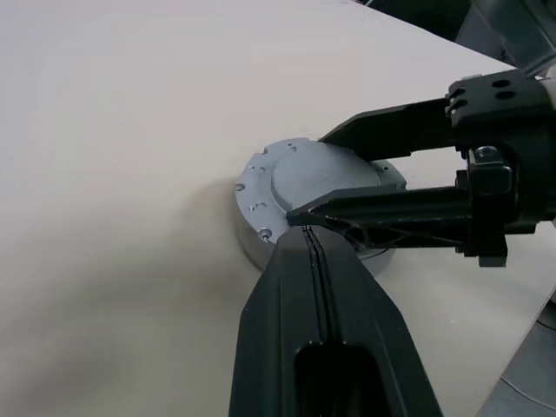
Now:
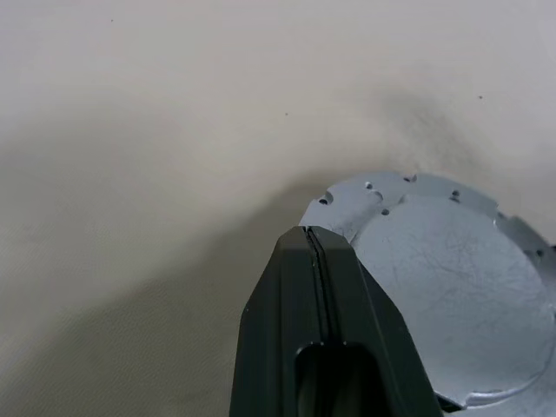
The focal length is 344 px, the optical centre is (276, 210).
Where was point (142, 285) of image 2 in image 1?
[170, 213]
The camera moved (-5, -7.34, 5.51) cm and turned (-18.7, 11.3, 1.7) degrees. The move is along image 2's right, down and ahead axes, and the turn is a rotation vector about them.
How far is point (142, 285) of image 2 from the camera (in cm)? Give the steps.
In image 1: (170, 213)
Lens distortion: small
With the camera's turn undone = (170, 213) rotated by (18.7, -11.3, -1.7) degrees = (79, 96)
Shift in y = 96 - 285 = -189 px
Pixels from centre = 96 - 210 = -114 px
Depth = (focal length × move down - pixels from centre × move ahead) / shift = (344 × (-7.34) - (-114) × 5.51) / (-189) = (-2524.96 - (-628.14)) / (-189) = -1896.82 / (-189) = 10.0 cm
